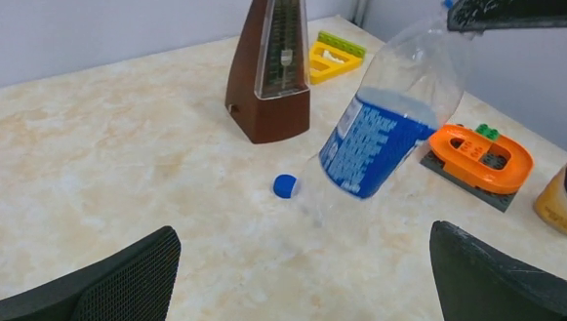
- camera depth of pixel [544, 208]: 52.1 cm
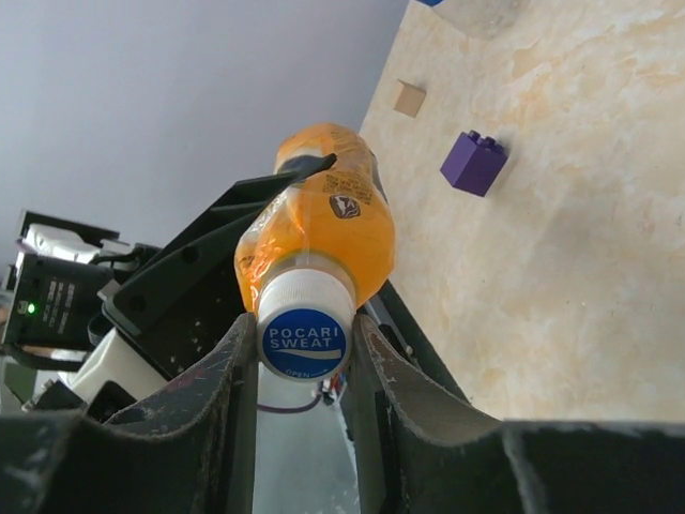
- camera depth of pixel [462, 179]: 38.1 cm
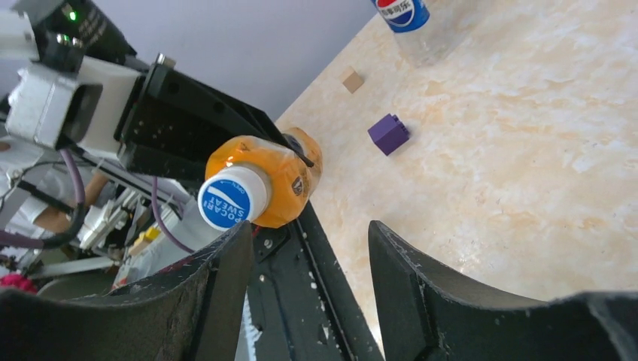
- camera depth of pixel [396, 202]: 39.0 cm
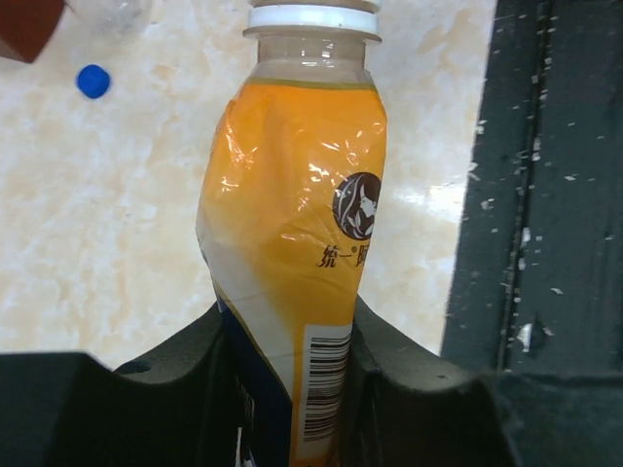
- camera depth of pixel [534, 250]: 28.5 cm
